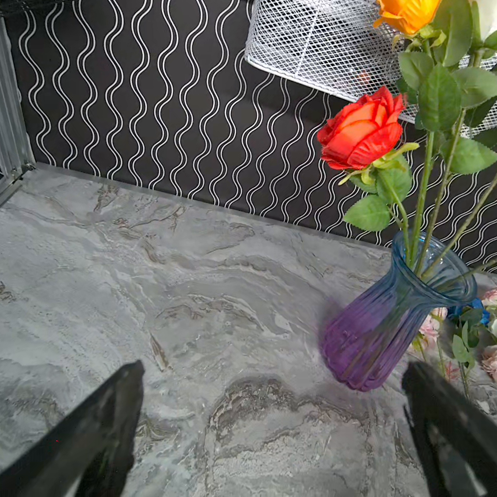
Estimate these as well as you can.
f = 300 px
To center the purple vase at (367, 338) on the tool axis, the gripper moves 118 millimeters to the right and 217 millimeters down.
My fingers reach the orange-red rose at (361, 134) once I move 70 millimeters to the right, 35 millimeters up and 190 millimeters forward.
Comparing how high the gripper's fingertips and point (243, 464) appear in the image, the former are higher.
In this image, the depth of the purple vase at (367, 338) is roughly 386 millimeters.
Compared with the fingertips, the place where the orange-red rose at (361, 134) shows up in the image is higher.
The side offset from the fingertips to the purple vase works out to 118 millimeters to the right.
